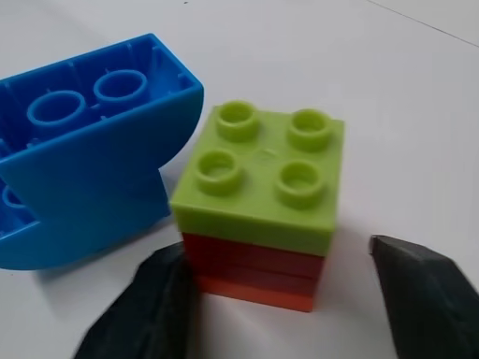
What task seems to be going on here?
The gripper seems to be handling toy building bricks on a pale surface.
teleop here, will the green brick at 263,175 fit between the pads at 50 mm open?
Yes
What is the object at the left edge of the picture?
It is a blue plastic toy building brick with a curved side.
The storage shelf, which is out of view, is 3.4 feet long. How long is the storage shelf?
The storage shelf is 3.4 feet long.
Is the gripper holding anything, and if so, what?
The gripper does not seem to be holding anything, as there is a gap beside its right finger.
